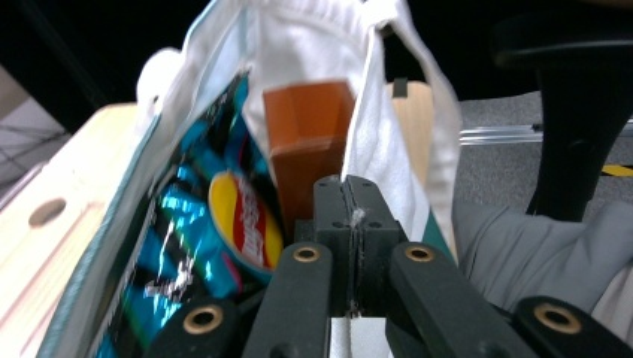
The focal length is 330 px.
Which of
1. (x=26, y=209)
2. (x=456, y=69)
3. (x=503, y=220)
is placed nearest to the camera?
(x=503, y=220)

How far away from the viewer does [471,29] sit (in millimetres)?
887

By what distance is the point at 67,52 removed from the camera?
1.141 m

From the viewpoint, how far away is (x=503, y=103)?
1.192 metres

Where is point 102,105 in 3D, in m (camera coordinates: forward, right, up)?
(1.302, -0.867, 0.302)

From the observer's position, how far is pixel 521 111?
1150mm

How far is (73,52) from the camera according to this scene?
1.147m

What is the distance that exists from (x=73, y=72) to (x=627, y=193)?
1823mm

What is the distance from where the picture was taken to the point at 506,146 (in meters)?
1.072

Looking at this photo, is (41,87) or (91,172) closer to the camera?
(91,172)

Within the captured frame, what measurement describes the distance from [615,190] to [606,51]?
0.827 m

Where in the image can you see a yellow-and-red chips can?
(242, 224)

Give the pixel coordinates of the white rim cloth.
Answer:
[373, 149]

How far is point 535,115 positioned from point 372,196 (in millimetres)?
1293

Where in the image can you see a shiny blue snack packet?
[185,245]

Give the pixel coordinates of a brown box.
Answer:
(305, 134)

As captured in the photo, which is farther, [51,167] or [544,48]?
[51,167]

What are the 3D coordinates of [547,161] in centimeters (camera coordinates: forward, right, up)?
(40.2, 28.8, 2.2)

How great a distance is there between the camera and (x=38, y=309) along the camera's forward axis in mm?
334

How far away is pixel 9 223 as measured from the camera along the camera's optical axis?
0.434 m

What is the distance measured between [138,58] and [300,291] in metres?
1.447
